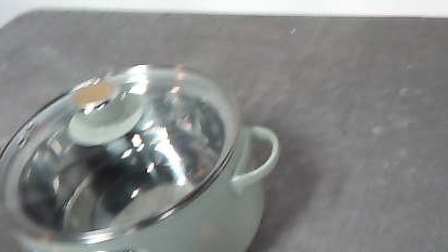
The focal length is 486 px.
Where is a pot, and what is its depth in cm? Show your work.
Location: (199, 228)
Endpoints: (27, 251), (250, 127)
Size in pixels = sqrt((250 - 27)**2 + (251 - 127)**2) = 255 px
Actual size ~ 22.2 cm
Depth = focal length * actual size / size in pixels = 486 * 22.2 / 255 = 42.3 cm
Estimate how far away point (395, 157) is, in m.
0.57
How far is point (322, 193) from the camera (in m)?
0.56
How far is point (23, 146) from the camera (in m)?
0.48
